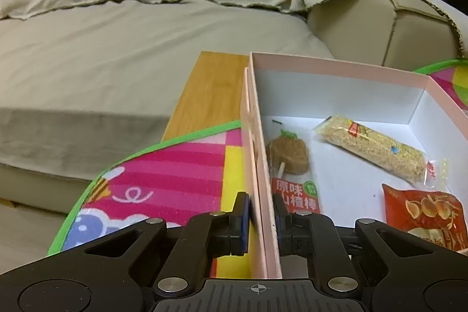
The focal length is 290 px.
Which is at a greater distance from the camera, the hawthorn snack or the beige sofa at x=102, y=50? Answer: beige sofa
How wide do my fingers need to spread to hold the grain bar (cm)? Just the number. Answer: 2.9
